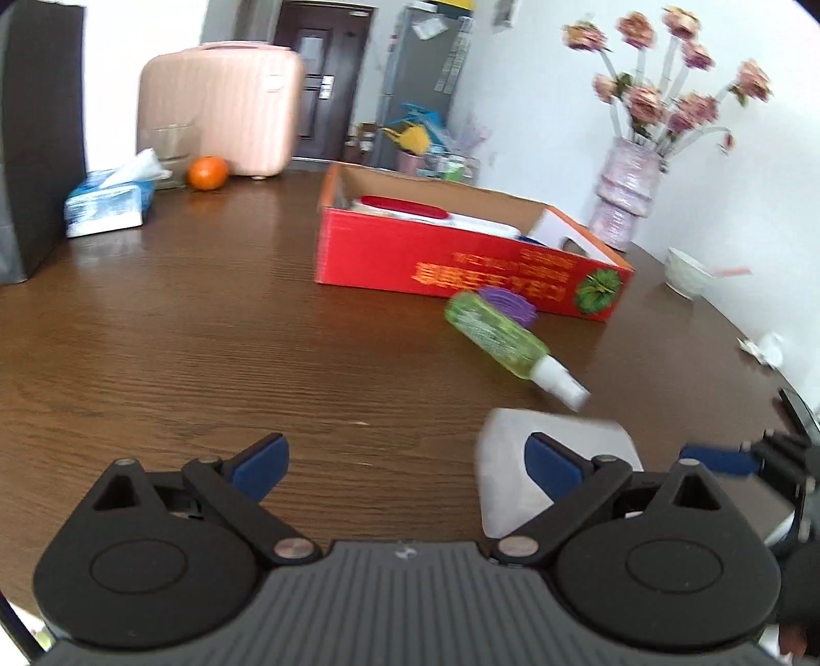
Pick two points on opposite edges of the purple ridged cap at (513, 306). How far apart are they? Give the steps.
Actual size ≈ 5.5 cm
Endpoints: (484, 287), (535, 320)
Size in the image = √((535 - 484)² + (320 - 287)²) = 61 px
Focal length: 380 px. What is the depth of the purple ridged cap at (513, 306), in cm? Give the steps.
Distance = focal length × actual size / size in the image = 380 × 5.5 / 61 = 34.3 cm
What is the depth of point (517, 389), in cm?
27.1
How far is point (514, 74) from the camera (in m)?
1.66
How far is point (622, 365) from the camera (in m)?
0.33
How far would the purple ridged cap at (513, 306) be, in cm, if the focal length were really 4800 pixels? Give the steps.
Distance = focal length × actual size / size in the image = 4800 × 5.5 / 61 = 432.8 cm
